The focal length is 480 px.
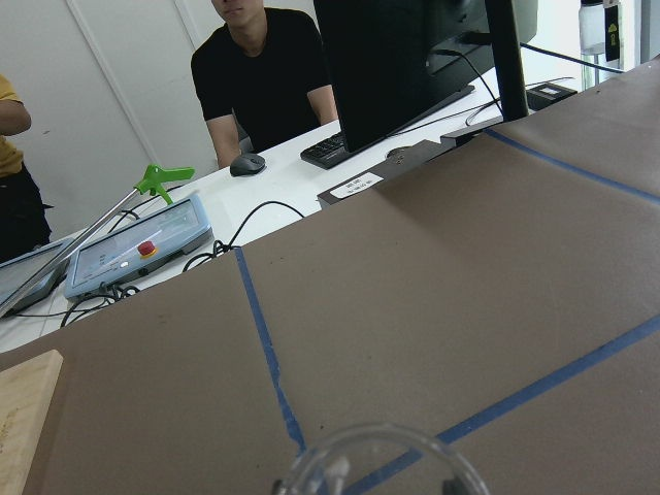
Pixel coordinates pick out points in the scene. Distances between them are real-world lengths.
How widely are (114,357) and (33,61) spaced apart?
2.105 m

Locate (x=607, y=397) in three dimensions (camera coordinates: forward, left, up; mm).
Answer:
(314, -182, -100)

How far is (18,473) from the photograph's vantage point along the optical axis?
0.406m

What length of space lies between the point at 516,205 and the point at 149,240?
72.4cm

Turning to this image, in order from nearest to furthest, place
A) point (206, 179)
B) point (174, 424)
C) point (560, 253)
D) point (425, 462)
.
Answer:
point (425, 462)
point (174, 424)
point (560, 253)
point (206, 179)

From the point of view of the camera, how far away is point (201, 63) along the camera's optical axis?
4.640 ft

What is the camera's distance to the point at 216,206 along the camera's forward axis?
1.082 metres

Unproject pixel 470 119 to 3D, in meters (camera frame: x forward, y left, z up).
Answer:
(1.040, -0.304, 0.277)

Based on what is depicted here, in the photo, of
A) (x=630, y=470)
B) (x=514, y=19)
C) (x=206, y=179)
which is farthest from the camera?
(x=206, y=179)

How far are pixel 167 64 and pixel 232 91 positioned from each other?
1049mm

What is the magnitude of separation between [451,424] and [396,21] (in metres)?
0.564

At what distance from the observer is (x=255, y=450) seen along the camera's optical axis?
0.367 m

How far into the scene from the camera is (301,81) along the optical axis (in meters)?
1.451

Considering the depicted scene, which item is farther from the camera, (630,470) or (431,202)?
(431,202)

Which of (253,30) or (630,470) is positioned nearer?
(630,470)

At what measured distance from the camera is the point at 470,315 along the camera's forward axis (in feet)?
1.360

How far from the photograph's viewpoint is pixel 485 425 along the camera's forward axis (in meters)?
0.325

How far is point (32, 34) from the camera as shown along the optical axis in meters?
2.044

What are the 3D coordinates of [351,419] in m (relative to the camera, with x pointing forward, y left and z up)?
(0.363, -0.015, -0.132)

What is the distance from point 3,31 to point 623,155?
2401mm

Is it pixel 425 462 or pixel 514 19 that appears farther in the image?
pixel 514 19

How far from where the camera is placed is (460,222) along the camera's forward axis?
53.8cm

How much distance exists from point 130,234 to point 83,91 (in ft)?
5.004
